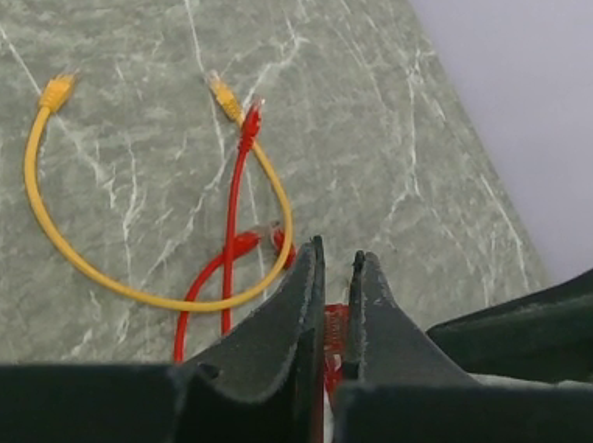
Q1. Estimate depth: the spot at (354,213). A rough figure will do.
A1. ~57 centimetres

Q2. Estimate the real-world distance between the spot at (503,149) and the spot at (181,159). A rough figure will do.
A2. ~47 centimetres

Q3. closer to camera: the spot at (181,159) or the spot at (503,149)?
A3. The spot at (181,159)

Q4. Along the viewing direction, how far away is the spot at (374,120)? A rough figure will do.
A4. ~64 centimetres

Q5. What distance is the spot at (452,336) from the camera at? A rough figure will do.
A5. ~17 centimetres

